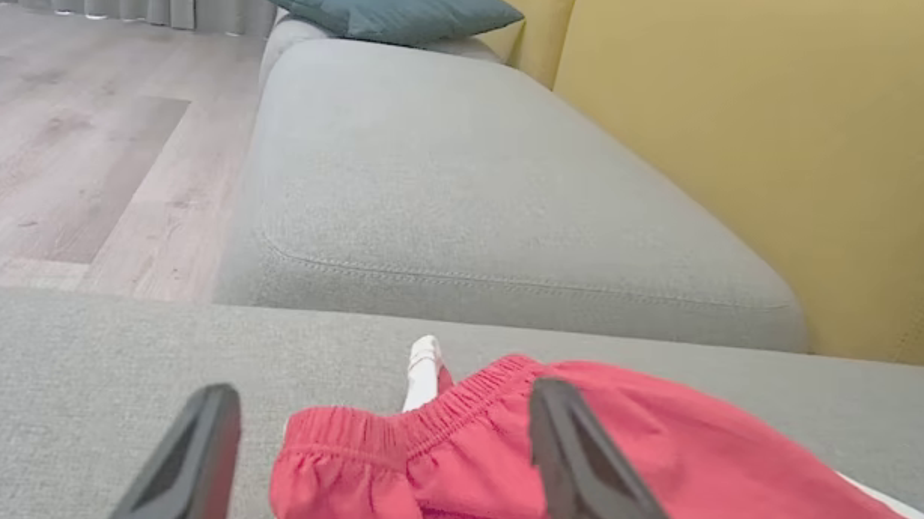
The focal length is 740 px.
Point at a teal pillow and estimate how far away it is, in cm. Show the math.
Location: (375, 2)
Endpoints: (274, 3), (506, 3)
Size in the image = 506 - 274 = 232 px
Actual size ≈ 54.5 cm
Depth = focal length × actual size / size in the image = 740 × 54.5 / 232 = 173.8 cm
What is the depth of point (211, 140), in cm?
198.2
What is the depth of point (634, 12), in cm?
124.3
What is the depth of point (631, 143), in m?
1.196
